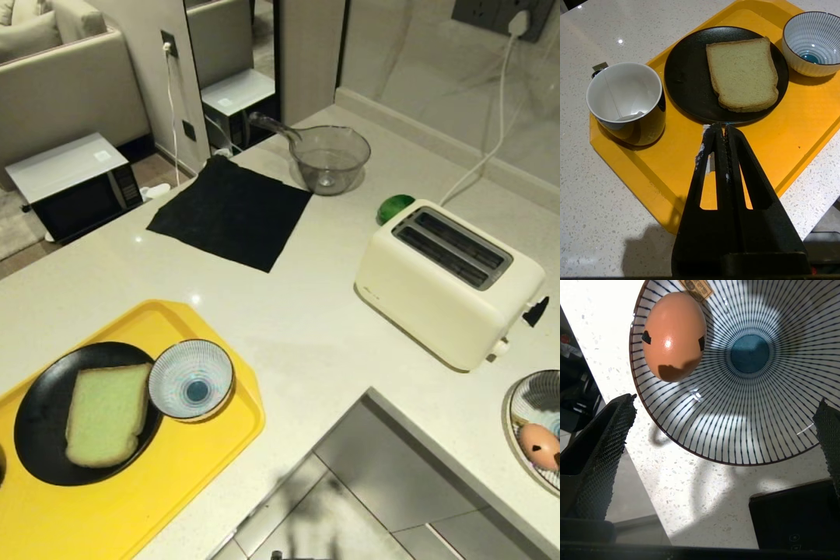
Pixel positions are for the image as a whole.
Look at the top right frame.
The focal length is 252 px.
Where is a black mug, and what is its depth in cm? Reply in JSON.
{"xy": [626, 99], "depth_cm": 35.8}
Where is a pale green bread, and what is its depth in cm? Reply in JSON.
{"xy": [743, 74], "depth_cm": 40.3}
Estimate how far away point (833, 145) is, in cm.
37.4
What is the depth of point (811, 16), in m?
0.408
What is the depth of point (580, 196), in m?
0.345
